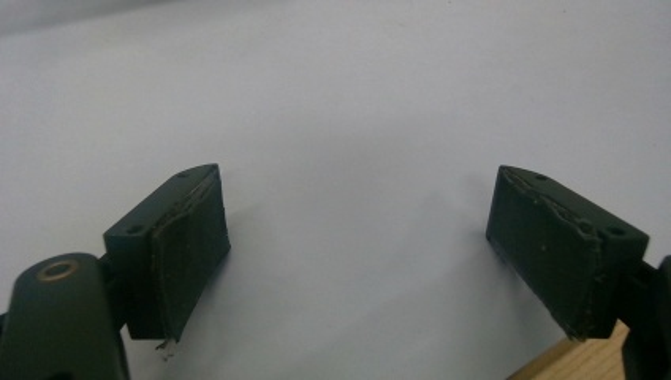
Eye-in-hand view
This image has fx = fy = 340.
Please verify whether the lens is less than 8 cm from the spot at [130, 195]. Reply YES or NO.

NO

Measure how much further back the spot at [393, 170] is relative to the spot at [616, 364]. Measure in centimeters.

around 4.1 cm

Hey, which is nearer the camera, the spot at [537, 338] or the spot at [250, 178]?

the spot at [537, 338]

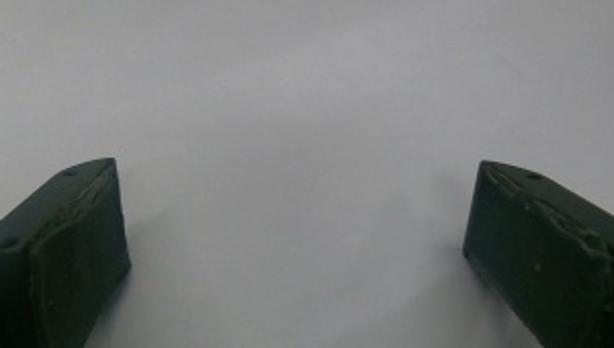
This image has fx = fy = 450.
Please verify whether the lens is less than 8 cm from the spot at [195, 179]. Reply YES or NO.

NO

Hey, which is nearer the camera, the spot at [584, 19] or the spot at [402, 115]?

the spot at [402, 115]

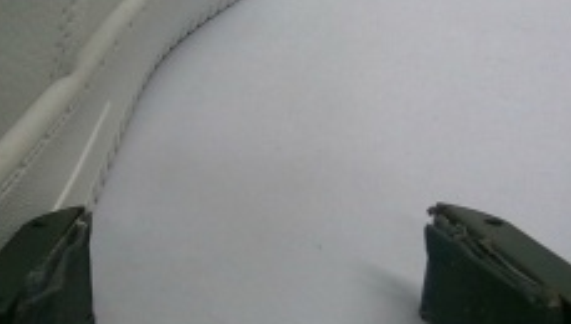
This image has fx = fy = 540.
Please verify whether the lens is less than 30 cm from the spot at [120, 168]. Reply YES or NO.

YES

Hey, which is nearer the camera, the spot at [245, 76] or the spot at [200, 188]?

the spot at [200, 188]

